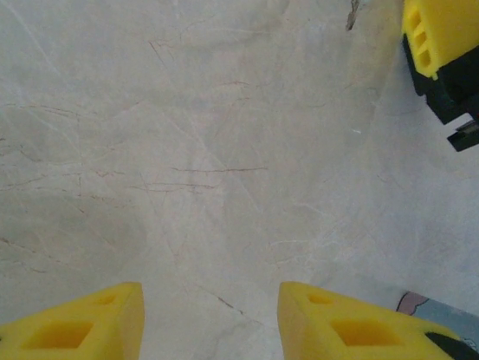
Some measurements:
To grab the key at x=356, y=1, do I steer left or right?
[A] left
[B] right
[B]
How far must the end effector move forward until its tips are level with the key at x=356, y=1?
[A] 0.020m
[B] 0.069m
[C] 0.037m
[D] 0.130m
[D]
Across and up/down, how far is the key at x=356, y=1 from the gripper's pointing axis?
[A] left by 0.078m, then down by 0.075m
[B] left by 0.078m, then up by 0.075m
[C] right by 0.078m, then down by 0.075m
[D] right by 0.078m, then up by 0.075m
[D]
